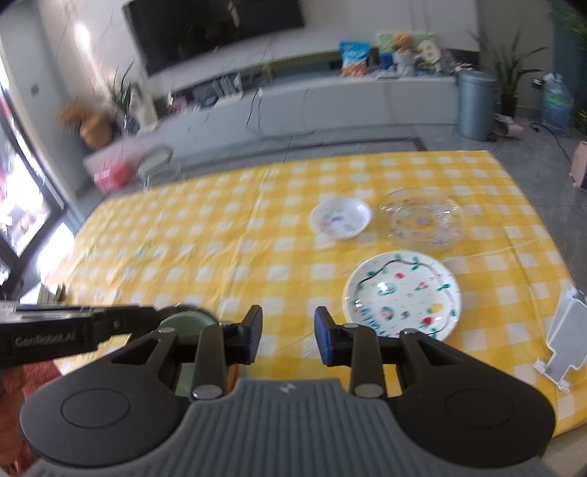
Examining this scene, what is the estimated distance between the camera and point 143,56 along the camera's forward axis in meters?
1.436

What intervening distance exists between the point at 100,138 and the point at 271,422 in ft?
8.842

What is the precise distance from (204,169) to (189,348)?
173.7 centimetres

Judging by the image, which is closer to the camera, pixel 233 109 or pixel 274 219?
pixel 274 219

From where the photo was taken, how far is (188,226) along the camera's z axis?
0.532 metres

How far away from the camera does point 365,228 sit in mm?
401

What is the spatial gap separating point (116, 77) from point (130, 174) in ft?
2.853

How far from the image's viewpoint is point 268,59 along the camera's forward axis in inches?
60.40

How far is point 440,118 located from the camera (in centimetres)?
140.6

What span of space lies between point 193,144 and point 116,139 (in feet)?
2.920

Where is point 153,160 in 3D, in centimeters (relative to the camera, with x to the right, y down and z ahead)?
(-84.6, -53.9, 151.2)

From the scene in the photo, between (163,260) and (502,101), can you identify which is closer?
(163,260)

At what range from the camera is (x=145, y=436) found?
0.038 m

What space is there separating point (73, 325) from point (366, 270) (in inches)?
12.75

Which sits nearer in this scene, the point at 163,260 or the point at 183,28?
the point at 163,260

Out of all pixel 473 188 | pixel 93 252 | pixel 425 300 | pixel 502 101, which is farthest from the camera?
pixel 502 101

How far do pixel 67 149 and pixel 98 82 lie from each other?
0.761m

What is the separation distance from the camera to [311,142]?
5.148 ft

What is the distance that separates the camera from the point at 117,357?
0.065m

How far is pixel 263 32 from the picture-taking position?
1339 mm

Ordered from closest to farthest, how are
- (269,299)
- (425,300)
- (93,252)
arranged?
(425,300) < (269,299) < (93,252)

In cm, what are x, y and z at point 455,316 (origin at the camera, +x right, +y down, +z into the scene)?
(19.1, 8.0, 26.9)

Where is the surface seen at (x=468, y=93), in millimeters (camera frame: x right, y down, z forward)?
(995, -856, 1110)
